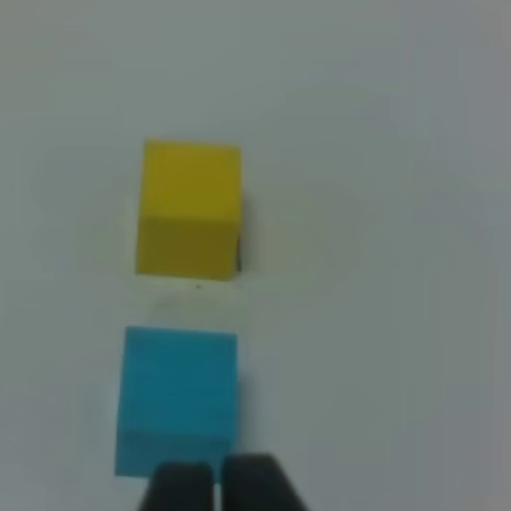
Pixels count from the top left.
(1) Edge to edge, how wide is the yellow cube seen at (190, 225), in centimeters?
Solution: It measures about 3.8 centimeters.
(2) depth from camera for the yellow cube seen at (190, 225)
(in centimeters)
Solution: Somewhere near 40.6 centimeters.
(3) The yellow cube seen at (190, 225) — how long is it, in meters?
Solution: It's about 0.054 meters long.
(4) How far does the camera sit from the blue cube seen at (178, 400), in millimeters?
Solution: Depth: 356 millimeters.
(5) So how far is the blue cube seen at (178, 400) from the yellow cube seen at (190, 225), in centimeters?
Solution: They're about 7.9 centimeters apart.
